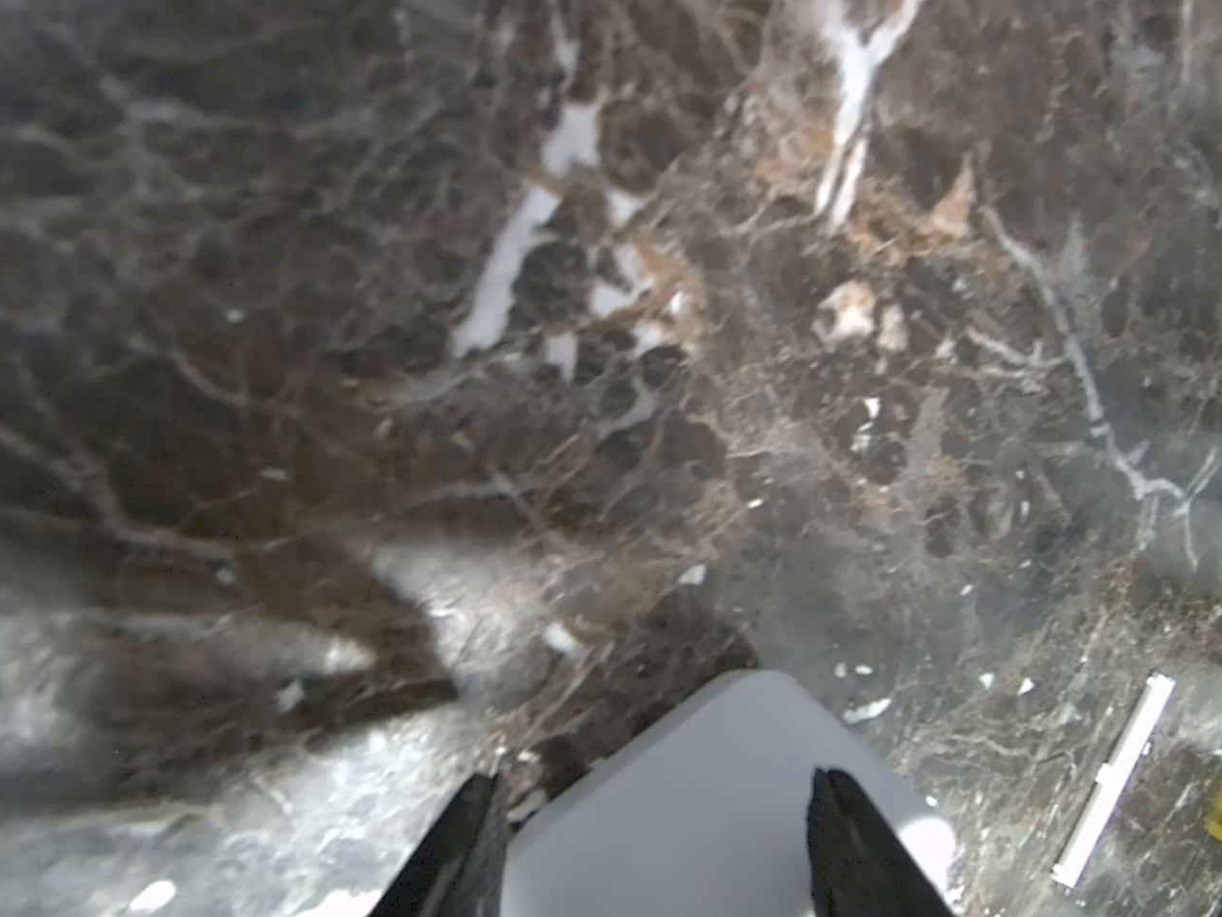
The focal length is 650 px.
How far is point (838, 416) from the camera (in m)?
0.138
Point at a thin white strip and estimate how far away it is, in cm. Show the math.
Pixel: (1152, 704)
Endpoints: (1060, 882), (1163, 675)
Span in pixels = sqrt((1163 - 1060)^2 + (882 - 675)^2) = 231 px
Real span: about 9.6 cm
Depth = focal length * real span / span in pixels = 650 * 9.6 / 231 = 27.0 cm
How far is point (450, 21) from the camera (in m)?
0.083
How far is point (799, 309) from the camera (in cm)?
12.5
